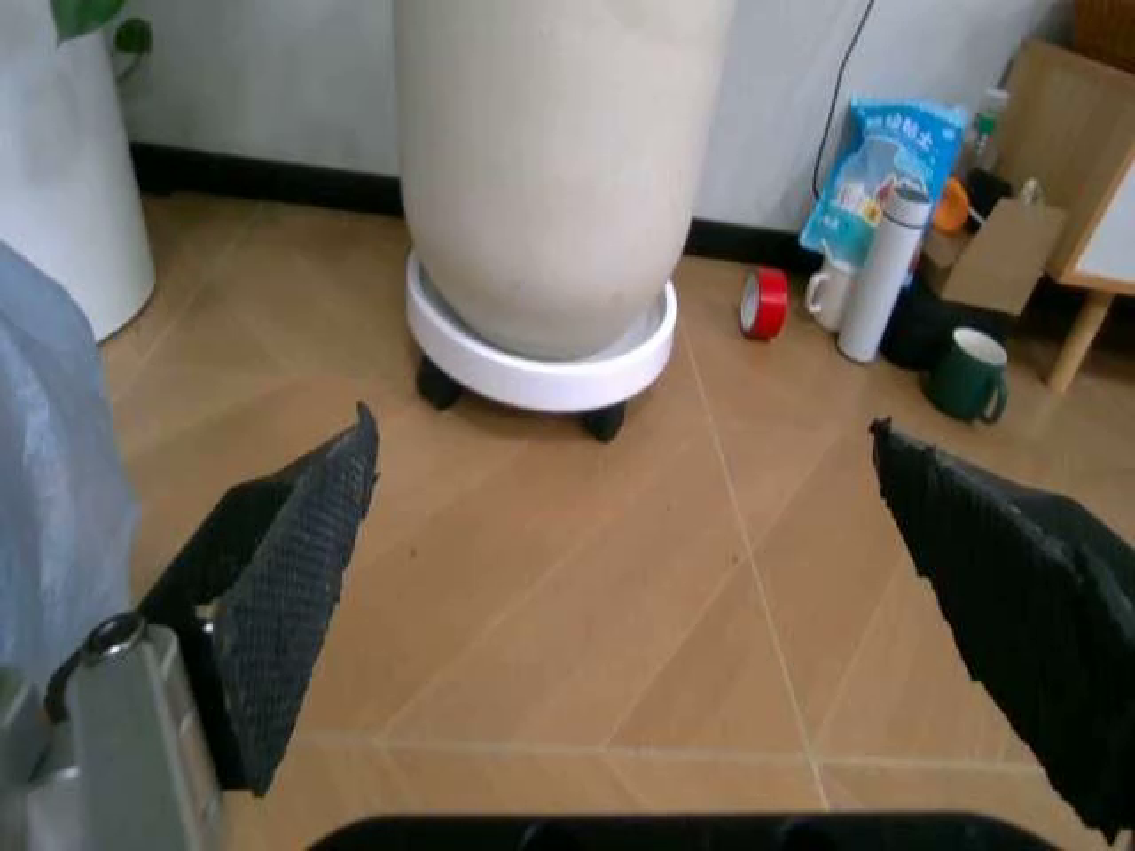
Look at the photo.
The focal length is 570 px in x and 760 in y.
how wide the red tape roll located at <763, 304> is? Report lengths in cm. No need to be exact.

8 centimetres.

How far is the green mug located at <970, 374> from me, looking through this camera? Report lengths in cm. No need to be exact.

90 centimetres.

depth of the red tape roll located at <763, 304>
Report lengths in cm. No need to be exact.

96 centimetres.

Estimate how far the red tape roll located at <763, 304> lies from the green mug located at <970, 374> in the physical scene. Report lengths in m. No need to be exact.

0.33 metres.

